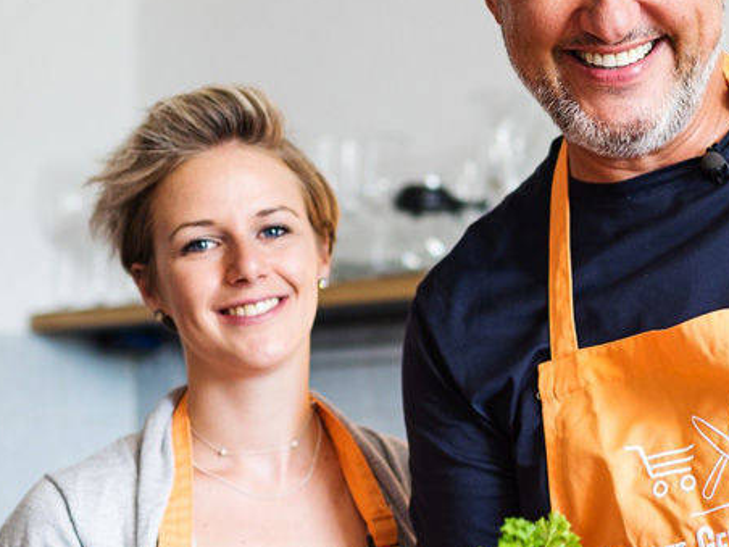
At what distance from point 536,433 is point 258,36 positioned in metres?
2.34

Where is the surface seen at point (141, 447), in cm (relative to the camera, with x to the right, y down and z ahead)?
(-26, 20, 175)

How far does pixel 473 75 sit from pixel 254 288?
1.44 m

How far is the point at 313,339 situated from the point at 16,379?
673 millimetres

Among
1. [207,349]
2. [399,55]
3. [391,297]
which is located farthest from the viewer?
[399,55]

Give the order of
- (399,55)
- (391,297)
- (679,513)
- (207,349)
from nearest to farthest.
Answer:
(679,513), (207,349), (391,297), (399,55)

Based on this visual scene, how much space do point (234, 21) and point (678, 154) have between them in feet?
7.88

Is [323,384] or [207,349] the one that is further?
[323,384]

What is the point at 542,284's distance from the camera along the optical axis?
1.28m

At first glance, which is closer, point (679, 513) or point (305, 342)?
point (679, 513)

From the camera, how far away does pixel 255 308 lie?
5.65ft

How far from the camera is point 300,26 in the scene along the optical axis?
3.38m

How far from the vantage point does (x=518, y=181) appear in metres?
2.81

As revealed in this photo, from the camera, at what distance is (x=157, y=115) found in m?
1.83

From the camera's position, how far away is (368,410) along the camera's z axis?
313cm

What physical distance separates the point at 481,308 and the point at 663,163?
0.21m

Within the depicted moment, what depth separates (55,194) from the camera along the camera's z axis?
350cm

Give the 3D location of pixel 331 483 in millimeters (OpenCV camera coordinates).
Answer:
(-39, 254, 1785)

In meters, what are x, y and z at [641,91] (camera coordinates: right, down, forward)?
(0.22, -0.15, 1.17)

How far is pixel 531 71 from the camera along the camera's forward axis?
1.21m

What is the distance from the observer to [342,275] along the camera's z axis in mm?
2943

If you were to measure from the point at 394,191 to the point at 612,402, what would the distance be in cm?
177

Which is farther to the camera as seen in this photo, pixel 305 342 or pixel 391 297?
pixel 391 297
